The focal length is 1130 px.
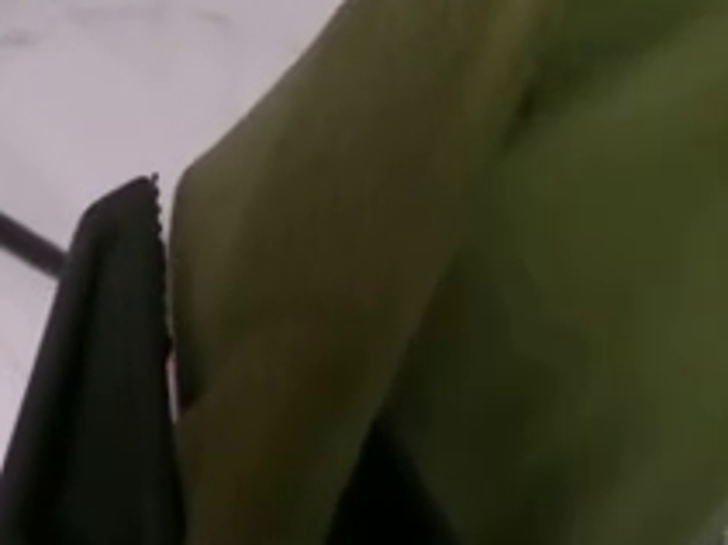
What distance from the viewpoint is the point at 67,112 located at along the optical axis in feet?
4.402

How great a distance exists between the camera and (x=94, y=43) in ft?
4.475

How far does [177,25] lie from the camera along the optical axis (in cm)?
133.4

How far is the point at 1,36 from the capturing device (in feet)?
4.630

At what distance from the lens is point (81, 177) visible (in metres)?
1.300

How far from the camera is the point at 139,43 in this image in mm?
1342

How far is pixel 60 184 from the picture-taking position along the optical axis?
1310mm

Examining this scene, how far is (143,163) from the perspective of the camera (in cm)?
127.7
